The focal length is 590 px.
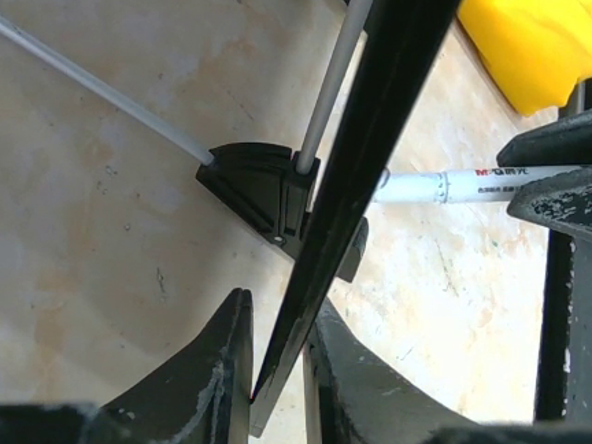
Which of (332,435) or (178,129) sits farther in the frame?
(178,129)

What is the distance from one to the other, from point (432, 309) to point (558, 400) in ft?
0.401

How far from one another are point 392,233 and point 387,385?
207mm

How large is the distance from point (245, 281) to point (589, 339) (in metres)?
0.287

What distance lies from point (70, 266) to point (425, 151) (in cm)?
22.0

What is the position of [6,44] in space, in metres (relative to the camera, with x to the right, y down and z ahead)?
(-0.089, -0.054, 0.178)

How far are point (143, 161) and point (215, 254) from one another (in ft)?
0.135

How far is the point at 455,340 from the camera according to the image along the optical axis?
0.981 feet

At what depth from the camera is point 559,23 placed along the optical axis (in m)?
0.433

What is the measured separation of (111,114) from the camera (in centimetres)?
19.7

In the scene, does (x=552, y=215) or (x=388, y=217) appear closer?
(x=552, y=215)

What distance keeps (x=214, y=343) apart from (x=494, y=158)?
0.327 meters

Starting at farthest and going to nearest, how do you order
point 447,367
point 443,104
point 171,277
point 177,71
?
point 443,104 → point 447,367 → point 177,71 → point 171,277

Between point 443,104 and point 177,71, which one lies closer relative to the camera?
point 177,71

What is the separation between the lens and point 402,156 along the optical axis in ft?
1.038

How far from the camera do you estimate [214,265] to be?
8.23 inches

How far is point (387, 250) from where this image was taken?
28.4cm

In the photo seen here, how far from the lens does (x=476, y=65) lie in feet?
1.361

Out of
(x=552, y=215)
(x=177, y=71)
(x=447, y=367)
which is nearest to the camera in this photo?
(x=552, y=215)

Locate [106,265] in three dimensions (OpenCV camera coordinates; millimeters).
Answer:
(-59, 13, 180)

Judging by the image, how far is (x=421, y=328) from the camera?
283 mm

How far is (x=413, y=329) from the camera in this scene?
27.8 cm

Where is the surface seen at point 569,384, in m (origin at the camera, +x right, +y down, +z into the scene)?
(0.166, 0.099, 0.362)
